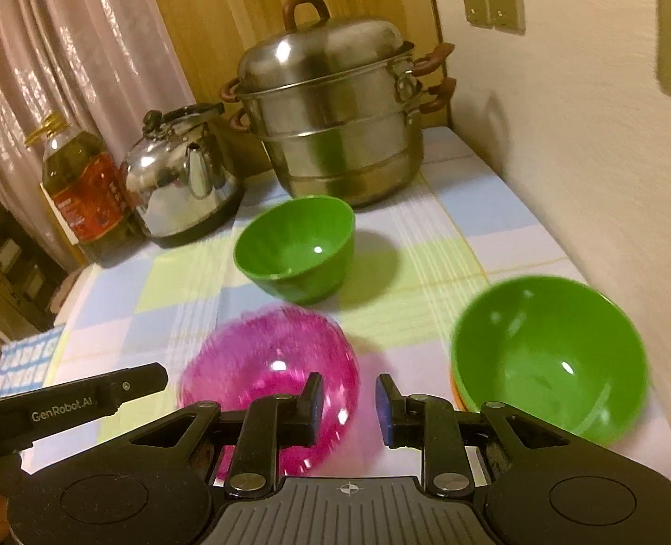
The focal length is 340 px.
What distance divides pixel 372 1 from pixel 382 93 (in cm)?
30.5

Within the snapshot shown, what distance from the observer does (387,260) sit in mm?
450

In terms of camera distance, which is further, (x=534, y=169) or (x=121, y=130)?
(x=121, y=130)

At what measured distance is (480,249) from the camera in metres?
0.42

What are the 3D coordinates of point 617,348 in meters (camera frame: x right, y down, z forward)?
(0.219, 0.054, 0.199)

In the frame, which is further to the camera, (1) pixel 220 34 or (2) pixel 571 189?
(1) pixel 220 34

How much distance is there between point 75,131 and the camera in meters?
0.51

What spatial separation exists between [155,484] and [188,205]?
1.986ft

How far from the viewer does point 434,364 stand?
327 mm

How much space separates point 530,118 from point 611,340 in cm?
32.5

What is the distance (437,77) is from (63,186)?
31.19 inches

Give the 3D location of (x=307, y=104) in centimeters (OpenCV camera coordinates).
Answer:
(-3.9, -22.6, 42.7)

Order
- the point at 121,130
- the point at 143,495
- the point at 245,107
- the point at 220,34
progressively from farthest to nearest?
1. the point at 121,130
2. the point at 220,34
3. the point at 245,107
4. the point at 143,495

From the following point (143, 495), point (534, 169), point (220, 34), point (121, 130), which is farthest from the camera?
point (121, 130)

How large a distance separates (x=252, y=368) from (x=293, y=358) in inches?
1.93

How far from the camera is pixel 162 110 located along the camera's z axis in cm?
138.4

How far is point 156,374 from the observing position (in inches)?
7.45

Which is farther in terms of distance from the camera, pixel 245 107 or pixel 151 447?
pixel 245 107

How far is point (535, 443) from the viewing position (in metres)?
0.07

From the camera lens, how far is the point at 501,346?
265 mm

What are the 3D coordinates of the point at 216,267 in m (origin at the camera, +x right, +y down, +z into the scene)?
(-0.195, -0.011, 0.547)

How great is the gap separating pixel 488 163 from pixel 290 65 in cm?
39.5

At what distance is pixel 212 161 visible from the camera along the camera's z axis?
593 mm
